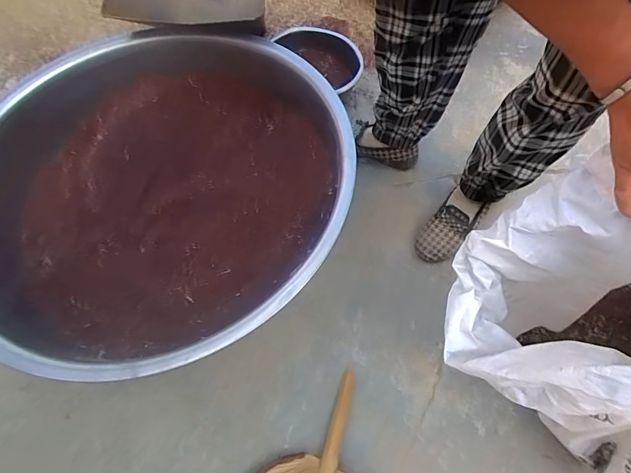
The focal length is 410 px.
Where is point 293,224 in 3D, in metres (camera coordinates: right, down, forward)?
(-0.036, -0.023, 0.770)

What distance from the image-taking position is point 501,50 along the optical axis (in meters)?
1.075

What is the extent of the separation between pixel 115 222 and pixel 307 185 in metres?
0.373

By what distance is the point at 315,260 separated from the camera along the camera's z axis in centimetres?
62.9

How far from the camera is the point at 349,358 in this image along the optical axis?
0.757 meters

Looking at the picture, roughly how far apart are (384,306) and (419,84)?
0.421m

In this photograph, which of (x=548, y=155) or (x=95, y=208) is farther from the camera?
(x=95, y=208)

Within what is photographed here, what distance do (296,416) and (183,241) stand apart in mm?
367

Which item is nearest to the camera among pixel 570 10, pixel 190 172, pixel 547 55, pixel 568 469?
pixel 570 10

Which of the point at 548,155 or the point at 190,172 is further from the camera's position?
the point at 190,172

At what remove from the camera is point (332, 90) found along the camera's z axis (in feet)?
2.568

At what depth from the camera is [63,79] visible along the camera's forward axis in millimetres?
855

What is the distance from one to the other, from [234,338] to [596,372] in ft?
1.433

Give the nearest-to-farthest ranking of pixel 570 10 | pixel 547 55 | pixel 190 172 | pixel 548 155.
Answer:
pixel 570 10 < pixel 547 55 < pixel 548 155 < pixel 190 172

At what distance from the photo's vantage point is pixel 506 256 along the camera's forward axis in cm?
48.0

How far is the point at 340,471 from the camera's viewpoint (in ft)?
2.165

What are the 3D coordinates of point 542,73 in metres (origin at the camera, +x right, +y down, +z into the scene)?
(0.295, -0.211, 0.494)

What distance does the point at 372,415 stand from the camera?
2.361ft

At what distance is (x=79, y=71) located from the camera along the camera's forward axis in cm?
86.3

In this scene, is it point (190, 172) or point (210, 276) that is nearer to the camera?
point (210, 276)

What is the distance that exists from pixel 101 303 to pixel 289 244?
35.3 centimetres

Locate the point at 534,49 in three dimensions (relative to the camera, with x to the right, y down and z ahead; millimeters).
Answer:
(615, -523, 1069)

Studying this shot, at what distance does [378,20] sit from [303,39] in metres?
0.477
